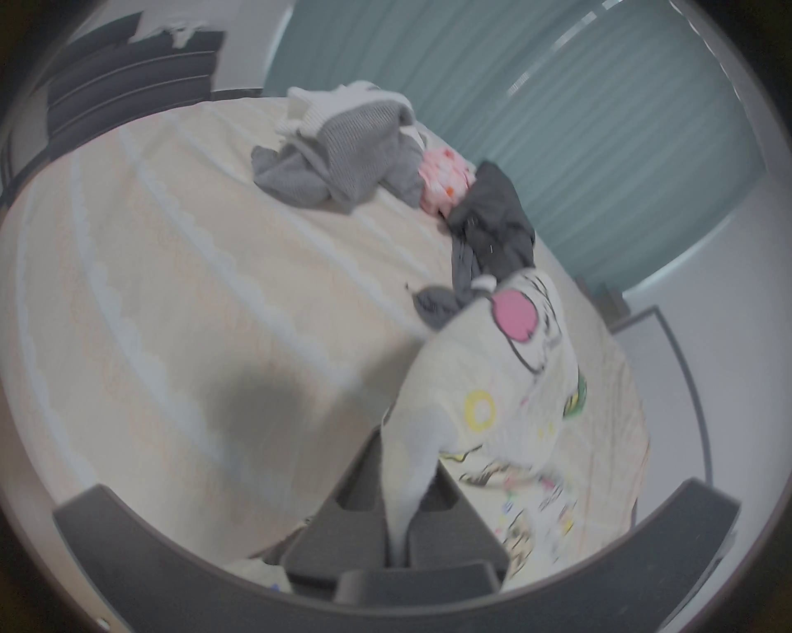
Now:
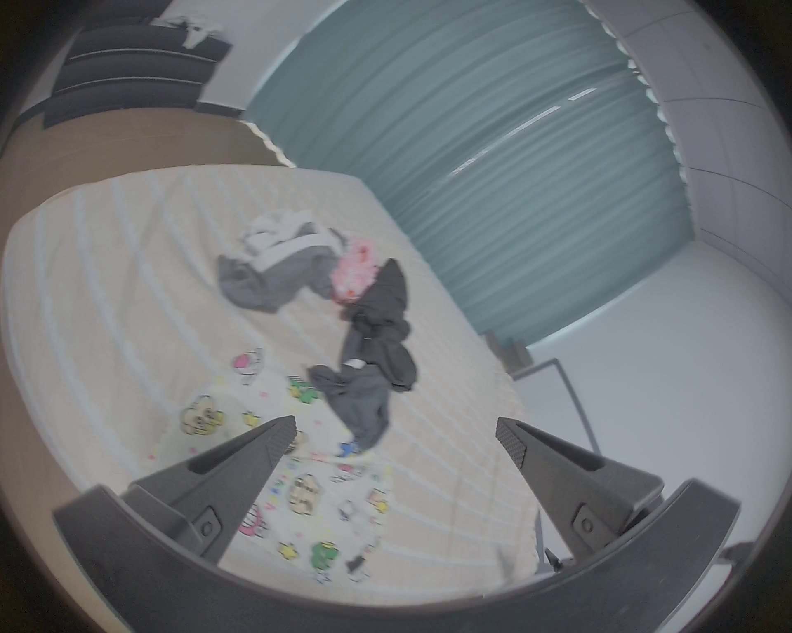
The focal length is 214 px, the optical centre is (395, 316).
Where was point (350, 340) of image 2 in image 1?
[462, 258]
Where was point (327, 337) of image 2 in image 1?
[430, 253]
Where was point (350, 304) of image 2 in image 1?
[452, 209]
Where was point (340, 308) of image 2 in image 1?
[436, 221]
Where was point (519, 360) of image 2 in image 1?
[615, 309]
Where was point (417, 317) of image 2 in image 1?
hidden
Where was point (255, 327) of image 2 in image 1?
[319, 230]
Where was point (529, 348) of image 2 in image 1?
[624, 295]
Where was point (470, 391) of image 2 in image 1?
[583, 340]
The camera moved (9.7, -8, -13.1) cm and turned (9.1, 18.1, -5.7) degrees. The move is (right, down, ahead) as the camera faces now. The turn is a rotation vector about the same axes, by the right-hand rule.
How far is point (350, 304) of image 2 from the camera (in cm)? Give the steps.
Same point in image 1: (452, 209)
Lens distortion: too large to triangulate
Depth ≈ 46.0 cm
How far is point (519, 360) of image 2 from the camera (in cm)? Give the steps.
Same point in image 1: (615, 309)
Lens distortion: too large to triangulate
Depth ≈ 173.8 cm
